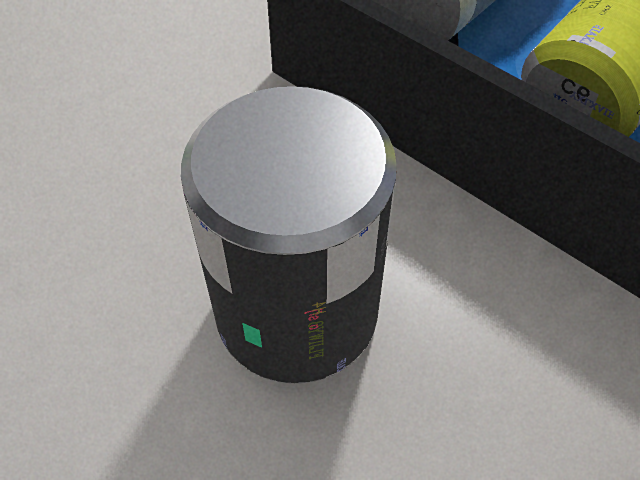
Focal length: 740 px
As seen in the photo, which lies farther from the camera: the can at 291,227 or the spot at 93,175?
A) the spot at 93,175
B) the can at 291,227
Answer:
A
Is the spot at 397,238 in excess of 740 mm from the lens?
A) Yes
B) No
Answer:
B
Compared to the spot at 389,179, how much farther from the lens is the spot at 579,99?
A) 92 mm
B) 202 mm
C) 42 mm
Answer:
A
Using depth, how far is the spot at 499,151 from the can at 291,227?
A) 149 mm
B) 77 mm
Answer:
A
